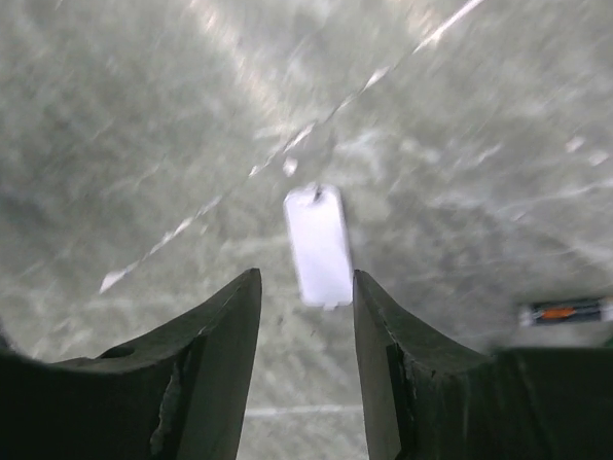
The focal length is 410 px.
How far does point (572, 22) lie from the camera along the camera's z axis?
14.6 centimetres

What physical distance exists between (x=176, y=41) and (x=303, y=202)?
97mm

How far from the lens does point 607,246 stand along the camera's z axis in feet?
0.54

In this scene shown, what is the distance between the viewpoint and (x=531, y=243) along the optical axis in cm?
17.3

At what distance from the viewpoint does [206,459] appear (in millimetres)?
85

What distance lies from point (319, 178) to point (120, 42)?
120 millimetres

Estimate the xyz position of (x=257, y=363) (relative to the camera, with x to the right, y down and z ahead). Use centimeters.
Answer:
(-2.9, 7.8, 23.8)

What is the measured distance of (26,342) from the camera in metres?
0.29

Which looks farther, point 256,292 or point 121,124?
point 121,124

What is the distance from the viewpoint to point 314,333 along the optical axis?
0.22 m

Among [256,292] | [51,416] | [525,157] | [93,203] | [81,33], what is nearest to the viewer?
[51,416]

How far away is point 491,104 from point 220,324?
0.14 m

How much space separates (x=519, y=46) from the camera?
0.502 feet

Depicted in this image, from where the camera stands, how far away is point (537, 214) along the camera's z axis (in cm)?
16.9

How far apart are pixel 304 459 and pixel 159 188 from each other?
185mm

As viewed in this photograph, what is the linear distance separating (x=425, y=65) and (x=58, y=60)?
188 mm

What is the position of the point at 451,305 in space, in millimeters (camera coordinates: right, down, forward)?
(70, 36, 193)

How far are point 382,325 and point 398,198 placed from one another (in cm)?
10.4

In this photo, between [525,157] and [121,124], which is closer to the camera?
[525,157]

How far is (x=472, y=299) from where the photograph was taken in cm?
18.9

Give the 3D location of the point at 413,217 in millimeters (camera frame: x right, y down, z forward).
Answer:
(50, -6, 185)

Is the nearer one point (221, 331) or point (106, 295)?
point (221, 331)

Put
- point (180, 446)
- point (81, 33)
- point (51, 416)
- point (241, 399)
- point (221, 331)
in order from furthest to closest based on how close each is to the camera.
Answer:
point (81, 33), point (241, 399), point (221, 331), point (180, 446), point (51, 416)
